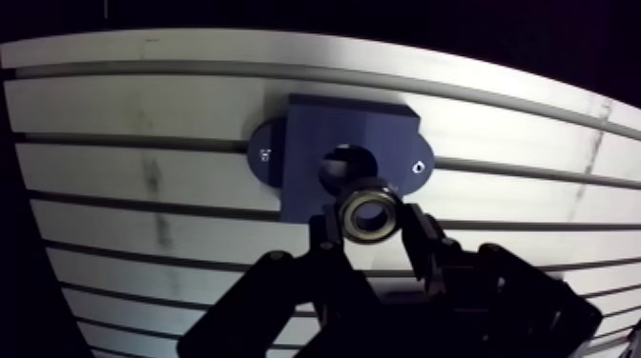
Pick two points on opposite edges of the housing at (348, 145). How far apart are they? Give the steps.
Physical size ~ 10.2 cm
Edges: (250, 169), (417, 130)
Size in pixels = sqrt((417 - 250)**2 + (169 - 130)**2) = 171 px
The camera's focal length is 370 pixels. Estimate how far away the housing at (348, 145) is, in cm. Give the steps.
Distance from the camera = focal length * physical size / size in pixels = 370 * 10.2 / 171 = 22.1 cm
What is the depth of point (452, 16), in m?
0.197
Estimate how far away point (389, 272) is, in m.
0.288
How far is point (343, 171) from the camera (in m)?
0.218
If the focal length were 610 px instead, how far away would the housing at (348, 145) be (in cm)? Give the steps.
Distance from the camera = focal length * physical size / size in pixels = 610 * 10.2 / 171 = 36.4 cm
